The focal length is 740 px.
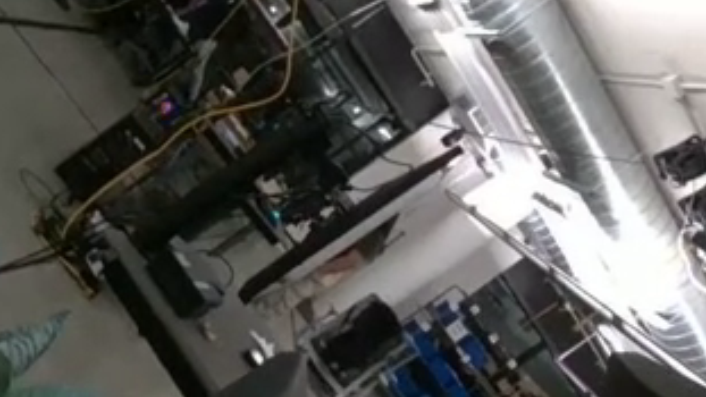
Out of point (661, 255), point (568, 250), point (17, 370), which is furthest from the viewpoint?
point (568, 250)

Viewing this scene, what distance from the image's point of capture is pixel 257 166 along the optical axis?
51.03 inches

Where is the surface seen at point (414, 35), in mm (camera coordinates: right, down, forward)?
(466, -1201, 5554)

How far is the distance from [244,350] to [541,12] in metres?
3.651

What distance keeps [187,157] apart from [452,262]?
2245 millimetres

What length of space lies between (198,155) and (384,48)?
7.063 ft

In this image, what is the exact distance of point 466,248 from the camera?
17.490ft

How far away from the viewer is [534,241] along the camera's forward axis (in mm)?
5383

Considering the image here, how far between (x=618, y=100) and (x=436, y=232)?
5.076ft

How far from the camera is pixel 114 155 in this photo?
409.1 cm

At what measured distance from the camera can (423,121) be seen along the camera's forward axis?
5601 millimetres

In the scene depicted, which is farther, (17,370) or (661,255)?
(661,255)

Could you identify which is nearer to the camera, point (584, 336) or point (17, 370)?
point (17, 370)

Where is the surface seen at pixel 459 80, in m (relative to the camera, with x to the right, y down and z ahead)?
(0.803, -0.868, 5.521)

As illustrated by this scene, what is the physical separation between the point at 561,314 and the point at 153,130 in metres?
3.114

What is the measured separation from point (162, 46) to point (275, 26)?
91.9cm

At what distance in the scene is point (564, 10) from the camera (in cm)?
457.6

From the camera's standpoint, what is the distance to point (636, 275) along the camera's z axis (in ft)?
16.174

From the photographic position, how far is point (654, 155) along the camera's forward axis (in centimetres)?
455.3

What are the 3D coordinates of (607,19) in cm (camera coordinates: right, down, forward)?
(147.7, -103.3, 426.2)

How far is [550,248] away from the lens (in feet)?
17.656

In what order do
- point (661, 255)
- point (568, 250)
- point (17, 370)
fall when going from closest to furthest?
point (17, 370), point (661, 255), point (568, 250)
